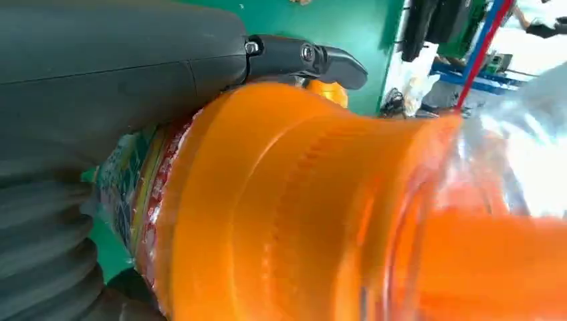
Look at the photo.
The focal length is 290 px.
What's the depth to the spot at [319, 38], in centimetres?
45.6 centimetres.
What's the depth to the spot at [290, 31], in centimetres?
39.2 centimetres.
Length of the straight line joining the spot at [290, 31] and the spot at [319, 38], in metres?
0.082 metres.
